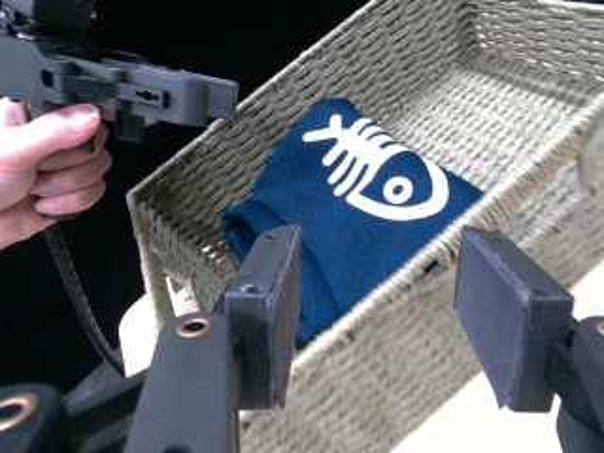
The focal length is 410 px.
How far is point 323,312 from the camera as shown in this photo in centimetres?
27.2

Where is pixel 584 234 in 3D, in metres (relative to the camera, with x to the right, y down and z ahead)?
(0.163, 0.005, 0.221)

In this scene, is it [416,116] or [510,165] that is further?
[416,116]

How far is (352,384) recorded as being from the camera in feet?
0.647

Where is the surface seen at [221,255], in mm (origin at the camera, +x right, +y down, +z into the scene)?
(-81, 30, 433)

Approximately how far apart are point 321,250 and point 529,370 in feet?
0.749

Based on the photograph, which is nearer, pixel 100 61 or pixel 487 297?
pixel 487 297

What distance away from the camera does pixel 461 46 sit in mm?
431

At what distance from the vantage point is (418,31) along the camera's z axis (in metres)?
0.404

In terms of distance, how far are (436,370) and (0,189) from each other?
0.892 ft

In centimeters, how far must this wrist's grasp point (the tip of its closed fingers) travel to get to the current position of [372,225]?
18.4

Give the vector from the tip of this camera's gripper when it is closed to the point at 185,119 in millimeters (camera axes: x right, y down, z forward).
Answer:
(-79, -62, 110)

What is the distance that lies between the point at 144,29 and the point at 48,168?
0.574 meters

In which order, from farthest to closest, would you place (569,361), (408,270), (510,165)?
1. (510,165)
2. (408,270)
3. (569,361)

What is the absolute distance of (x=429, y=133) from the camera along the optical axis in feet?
1.310

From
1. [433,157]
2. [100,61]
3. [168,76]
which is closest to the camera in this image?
[168,76]

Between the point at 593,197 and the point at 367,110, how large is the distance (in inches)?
10.06

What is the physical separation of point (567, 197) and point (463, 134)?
0.120 meters

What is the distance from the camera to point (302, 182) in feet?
1.196

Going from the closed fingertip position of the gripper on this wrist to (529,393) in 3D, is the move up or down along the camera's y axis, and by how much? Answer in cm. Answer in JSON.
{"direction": "down", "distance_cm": 2.4}

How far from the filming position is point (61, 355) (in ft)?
3.521

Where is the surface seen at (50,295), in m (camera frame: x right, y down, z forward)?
(-0.570, 0.157, 0.986)

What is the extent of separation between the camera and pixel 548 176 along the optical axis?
18.0cm

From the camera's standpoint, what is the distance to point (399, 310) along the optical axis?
0.184 metres

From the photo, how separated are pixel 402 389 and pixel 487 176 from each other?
20.0 cm

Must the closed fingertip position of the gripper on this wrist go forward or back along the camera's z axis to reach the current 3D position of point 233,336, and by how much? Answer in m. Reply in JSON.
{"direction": "back", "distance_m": 0.039}

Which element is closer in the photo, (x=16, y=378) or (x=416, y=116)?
(x=416, y=116)
